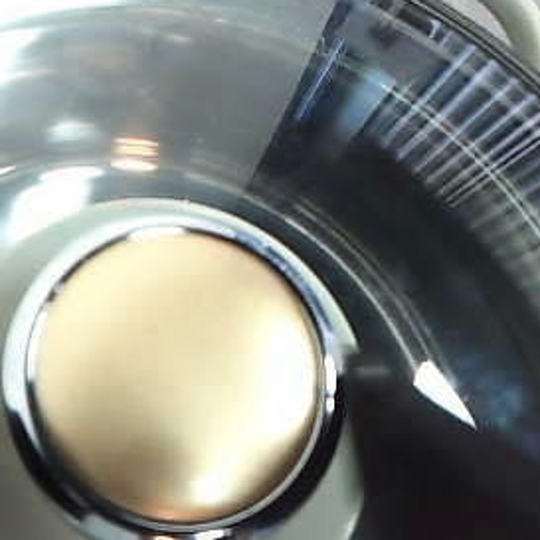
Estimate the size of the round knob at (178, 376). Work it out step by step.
True span ≈ 4.0 cm
Edges: (47, 310), (308, 441)
Apparent span = √((308 - 47)² + (441 - 310)²) = 292 px
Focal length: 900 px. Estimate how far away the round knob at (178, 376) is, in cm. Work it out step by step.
Depth = focal length · true span / apparent span = 900 · 4.0 / 292 = 12.3 cm
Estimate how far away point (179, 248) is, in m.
0.131
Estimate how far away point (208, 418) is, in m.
0.121
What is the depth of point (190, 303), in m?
0.128
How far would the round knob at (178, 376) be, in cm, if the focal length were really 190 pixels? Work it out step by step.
Depth = focal length · true span / apparent span = 190 · 4.0 / 292 = 2.6 cm
